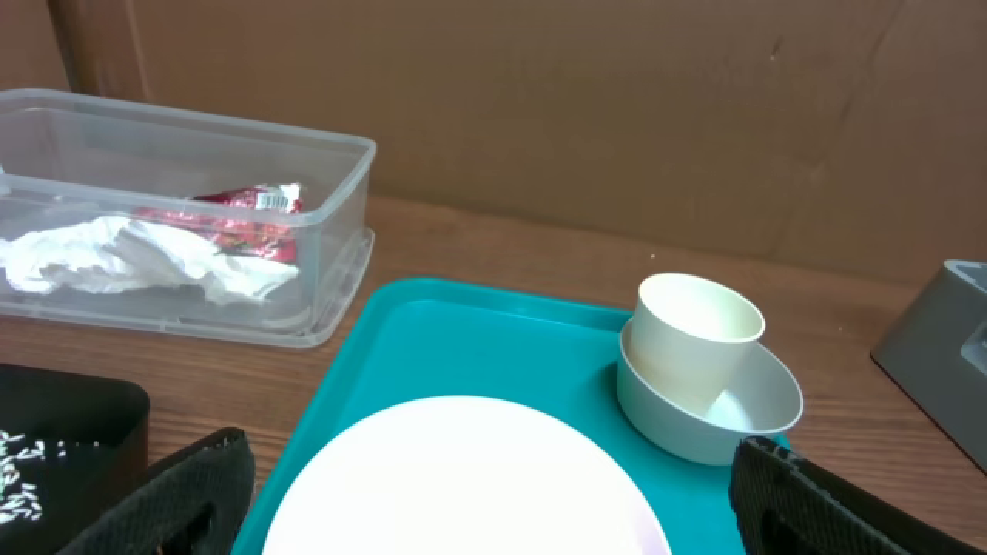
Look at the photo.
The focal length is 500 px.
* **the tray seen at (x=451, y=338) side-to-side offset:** Left by 3.4 cm
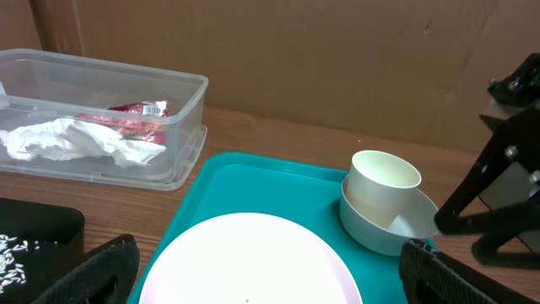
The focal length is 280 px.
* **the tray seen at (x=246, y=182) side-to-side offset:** Left by 3.5 cm
